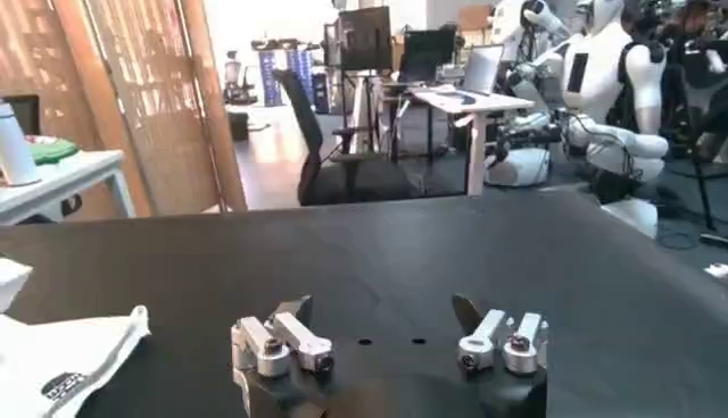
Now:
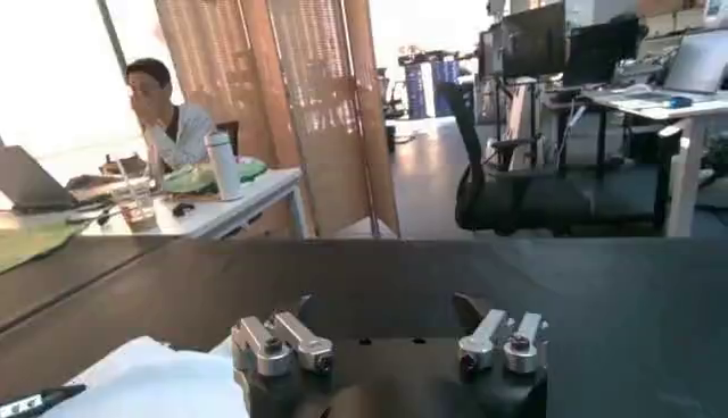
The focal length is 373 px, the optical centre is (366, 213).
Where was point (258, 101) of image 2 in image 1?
[70, 73]
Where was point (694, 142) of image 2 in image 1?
[479, 133]
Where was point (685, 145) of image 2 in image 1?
[474, 135]
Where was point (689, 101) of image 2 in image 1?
[474, 100]
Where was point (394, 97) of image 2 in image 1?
[246, 82]
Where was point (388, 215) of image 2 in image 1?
[236, 202]
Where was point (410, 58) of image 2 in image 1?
[263, 43]
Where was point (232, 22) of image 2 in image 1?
out of view
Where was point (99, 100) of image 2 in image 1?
out of view
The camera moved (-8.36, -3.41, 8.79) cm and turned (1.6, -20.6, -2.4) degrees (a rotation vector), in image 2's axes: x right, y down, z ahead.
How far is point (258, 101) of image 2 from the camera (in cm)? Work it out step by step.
Match in image 1: (70, 73)
Lens distortion: small
With the camera's turn undone = (70, 73) rotated by (-1.6, 20.6, 2.4) degrees = (252, 101)
Disparity in x = 252 − 258 = -6 px, too small to triangulate
Depth by eye ≈ 265.2 cm
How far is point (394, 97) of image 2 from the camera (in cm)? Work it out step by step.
Match in image 1: (246, 82)
Lens distortion: small
With the camera's turn undone = (246, 82) rotated by (-1.6, 20.6, 2.4) degrees = (389, 97)
Disparity in x = 389 − 394 = -5 px, too small to triangulate
Depth by eye ≈ 608.2 cm
